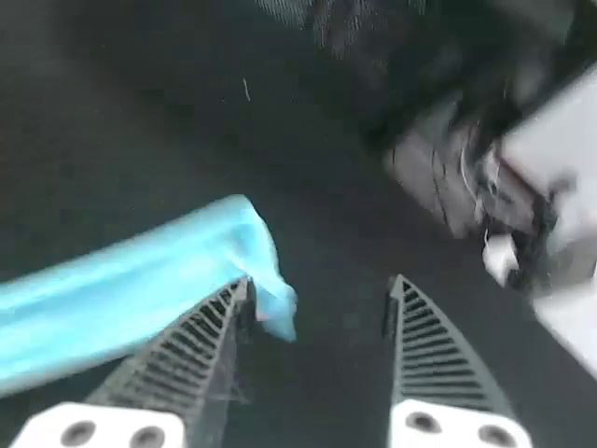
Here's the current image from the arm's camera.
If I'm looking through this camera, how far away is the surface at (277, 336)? 349mm
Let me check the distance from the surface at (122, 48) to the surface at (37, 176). 167mm
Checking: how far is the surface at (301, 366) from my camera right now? 344mm
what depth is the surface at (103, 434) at 73mm
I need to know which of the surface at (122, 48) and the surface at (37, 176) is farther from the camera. The surface at (122, 48)
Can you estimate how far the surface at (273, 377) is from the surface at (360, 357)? 79mm
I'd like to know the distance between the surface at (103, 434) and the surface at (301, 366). 286mm
